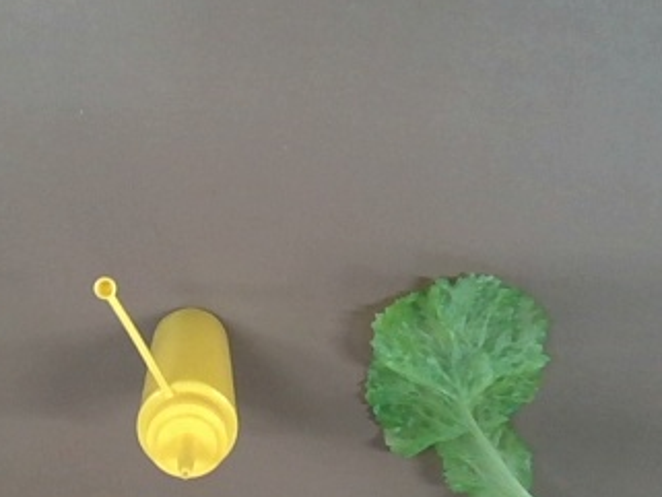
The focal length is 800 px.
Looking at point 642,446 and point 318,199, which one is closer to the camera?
point 318,199

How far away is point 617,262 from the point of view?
1.711 feet

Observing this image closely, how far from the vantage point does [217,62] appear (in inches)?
18.48

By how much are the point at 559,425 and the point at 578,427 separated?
0.041 ft

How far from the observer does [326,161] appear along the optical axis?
1.600 feet

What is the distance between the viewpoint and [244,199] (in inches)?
19.13

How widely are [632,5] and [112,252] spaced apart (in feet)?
1.080

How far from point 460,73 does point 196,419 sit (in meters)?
0.259

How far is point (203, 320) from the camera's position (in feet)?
1.557

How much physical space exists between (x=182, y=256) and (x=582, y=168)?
24.4 centimetres

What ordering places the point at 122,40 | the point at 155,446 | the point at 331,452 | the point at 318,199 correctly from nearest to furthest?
the point at 155,446, the point at 122,40, the point at 318,199, the point at 331,452

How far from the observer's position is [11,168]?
1.524 feet

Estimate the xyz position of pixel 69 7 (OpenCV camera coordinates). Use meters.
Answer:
(-0.149, -0.137, 0.453)

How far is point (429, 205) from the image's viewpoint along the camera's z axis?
500mm

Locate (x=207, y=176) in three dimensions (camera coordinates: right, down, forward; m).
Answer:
(-0.075, -0.043, 0.481)

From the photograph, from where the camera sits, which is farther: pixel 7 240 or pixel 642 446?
pixel 642 446

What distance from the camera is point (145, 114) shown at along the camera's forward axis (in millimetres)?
469

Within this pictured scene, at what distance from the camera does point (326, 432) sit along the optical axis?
20.52 inches

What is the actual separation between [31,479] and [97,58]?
10.84 inches

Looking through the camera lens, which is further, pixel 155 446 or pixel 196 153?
pixel 196 153

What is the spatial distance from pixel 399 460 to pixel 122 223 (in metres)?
0.238

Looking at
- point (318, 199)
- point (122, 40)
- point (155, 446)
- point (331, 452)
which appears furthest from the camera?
point (331, 452)

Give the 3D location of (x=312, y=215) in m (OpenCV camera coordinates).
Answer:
(-0.013, -0.019, 0.493)
